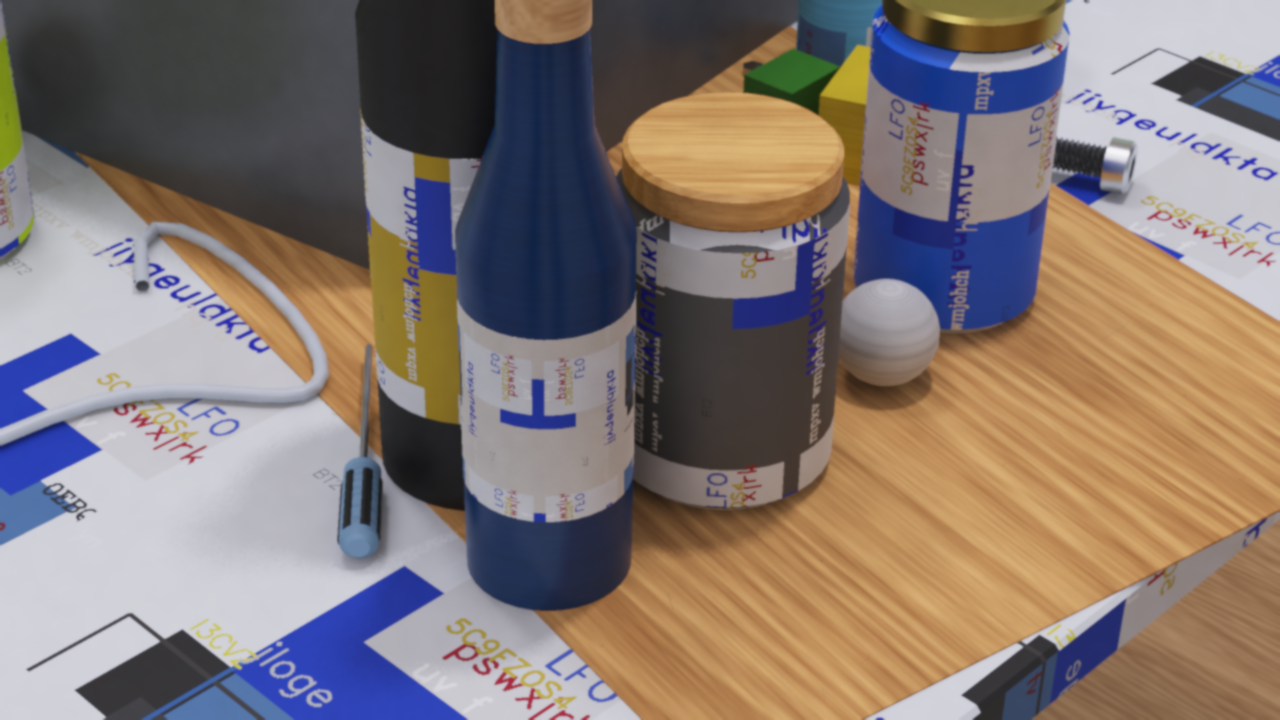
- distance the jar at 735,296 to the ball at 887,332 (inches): 4.7
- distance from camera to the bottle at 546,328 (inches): 29.4
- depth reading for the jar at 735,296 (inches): 31.6
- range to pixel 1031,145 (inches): 36.0
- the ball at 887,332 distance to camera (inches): 35.5
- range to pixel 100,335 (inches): 37.6
